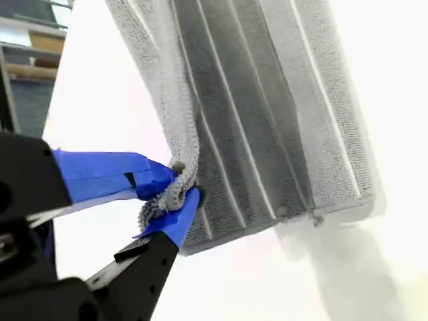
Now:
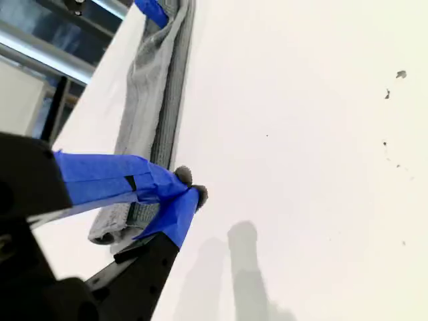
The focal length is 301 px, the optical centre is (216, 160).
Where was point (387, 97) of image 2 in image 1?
out of view
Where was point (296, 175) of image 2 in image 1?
out of view
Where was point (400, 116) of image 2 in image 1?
out of view
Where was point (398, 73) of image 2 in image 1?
out of view
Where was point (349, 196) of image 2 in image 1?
out of view
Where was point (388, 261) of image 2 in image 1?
out of view
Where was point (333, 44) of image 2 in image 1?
out of view
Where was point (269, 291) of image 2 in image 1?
out of view
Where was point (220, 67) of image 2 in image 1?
out of view
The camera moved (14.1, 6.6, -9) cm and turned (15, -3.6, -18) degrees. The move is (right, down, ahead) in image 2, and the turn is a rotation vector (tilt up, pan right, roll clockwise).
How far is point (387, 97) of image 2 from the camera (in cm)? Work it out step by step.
Same point in image 1: out of view, so can't triangulate
Depth by eye: about 11.7 cm
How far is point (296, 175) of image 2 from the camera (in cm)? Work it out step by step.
Same point in image 1: out of view, so can't triangulate
Depth by eye: about 13.9 cm
